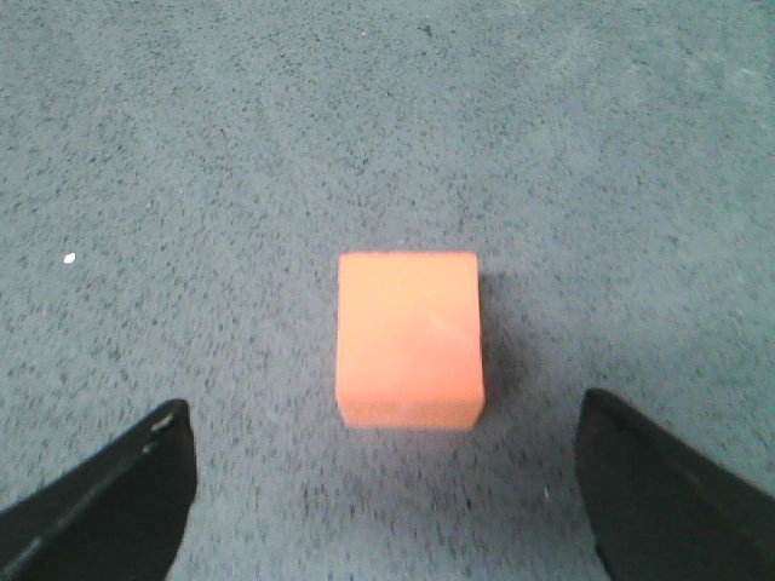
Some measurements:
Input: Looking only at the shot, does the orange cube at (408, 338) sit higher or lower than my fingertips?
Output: In the shot, the orange cube at (408, 338) appears higher than the fingertips.
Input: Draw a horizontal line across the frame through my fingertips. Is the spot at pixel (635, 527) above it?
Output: No.
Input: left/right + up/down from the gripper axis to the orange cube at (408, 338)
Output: The alignment correction needed for the orange cube at (408, 338) in the gripper frame is 0.6 centimetres right and 3.7 centimetres down.
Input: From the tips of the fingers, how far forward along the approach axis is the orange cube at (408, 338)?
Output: The forward distance from the fingertips along the gripper's axis to the orange cube at (408, 338) is 11.8 centimetres.
